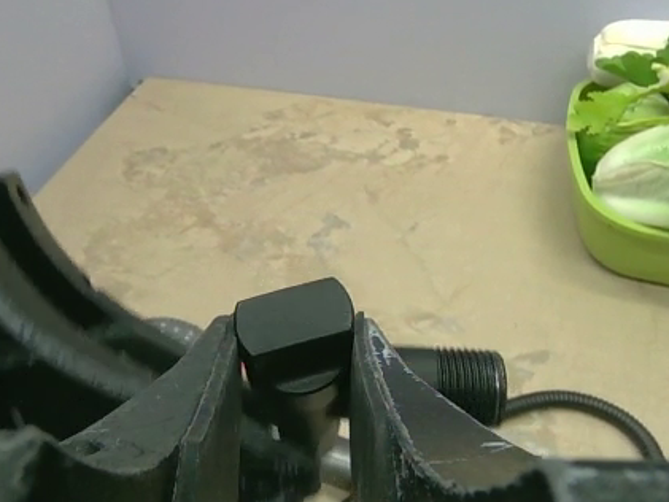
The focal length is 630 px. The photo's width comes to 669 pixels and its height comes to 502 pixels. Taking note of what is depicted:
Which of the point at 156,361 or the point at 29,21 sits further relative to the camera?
the point at 29,21

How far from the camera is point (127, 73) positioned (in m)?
0.912

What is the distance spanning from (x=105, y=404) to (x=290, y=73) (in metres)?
0.752

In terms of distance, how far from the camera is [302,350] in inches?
4.95

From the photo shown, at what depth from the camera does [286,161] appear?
747 millimetres

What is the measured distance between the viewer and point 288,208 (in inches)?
26.87

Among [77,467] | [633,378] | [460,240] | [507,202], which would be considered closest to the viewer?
[77,467]

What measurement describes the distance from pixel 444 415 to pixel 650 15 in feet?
2.396

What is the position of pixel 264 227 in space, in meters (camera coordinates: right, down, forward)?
(-0.075, -0.024, 0.661)

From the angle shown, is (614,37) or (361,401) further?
(614,37)

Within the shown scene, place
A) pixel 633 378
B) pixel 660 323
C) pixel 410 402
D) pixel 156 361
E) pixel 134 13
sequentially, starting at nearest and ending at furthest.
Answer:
pixel 410 402 → pixel 156 361 → pixel 633 378 → pixel 660 323 → pixel 134 13

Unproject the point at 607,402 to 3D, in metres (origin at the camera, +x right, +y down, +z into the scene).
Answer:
(0.213, 0.118, 0.495)

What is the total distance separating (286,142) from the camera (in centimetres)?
77.6

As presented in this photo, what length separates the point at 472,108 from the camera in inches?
31.93

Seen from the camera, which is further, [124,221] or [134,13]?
[134,13]

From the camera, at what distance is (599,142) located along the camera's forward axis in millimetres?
612

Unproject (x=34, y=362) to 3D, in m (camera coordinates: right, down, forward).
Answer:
(-0.068, 0.025, 0.136)

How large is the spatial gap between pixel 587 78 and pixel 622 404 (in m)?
0.379

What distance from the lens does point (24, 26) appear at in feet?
2.275

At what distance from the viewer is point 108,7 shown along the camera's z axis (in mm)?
839

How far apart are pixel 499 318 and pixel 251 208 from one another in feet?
0.936

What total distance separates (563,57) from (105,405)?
72.3 centimetres

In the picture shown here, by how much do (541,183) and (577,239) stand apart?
9.3 cm
